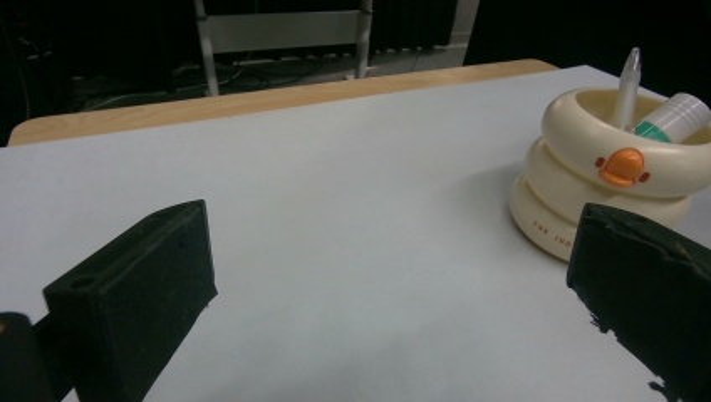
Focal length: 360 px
> Which has the larger distance to the camera, the thin pen seen at <627, 82> or the spot at pixel <524, 69>?
spot at pixel <524, 69>
> Could you estimate how far the small orange duck bill seen at <622, 166> is from the camera? Answer in millimetres. A rough figure will do. Number only.
199
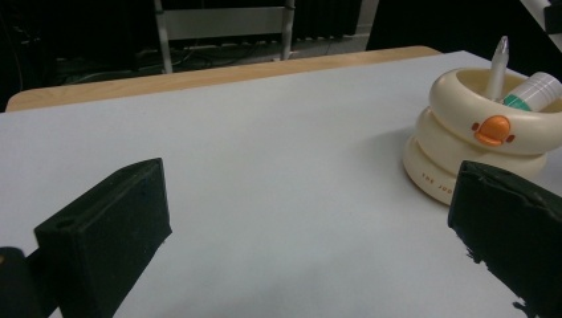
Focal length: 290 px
> Which has the larger distance to the camera, the spot at pixel <342, 280> or the spot at pixel <391, 54>?
spot at pixel <391, 54>
> Could you estimate how far the spot at pixel <419, 171> is from the camera? Answer in millimetres. A rough figure will do. Number only.
260
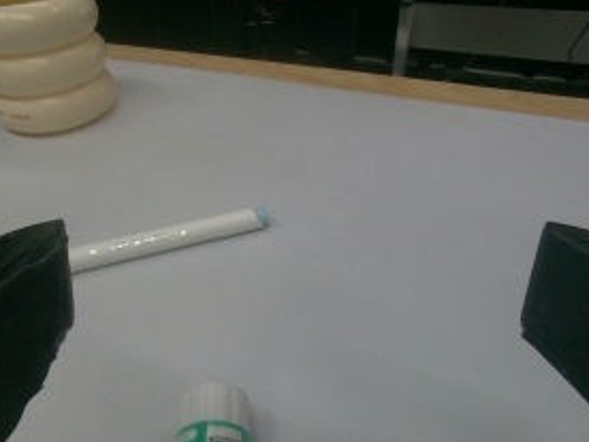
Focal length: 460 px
> Which has the larger distance to the camera, the glue stick seen at <214, 432> or the cup seen at <37, 54>?
cup
> Could you estimate how far the spot at pixel <20, 242> is from the camera? Answer in millimetres. A rough figure will do. Number only.
68
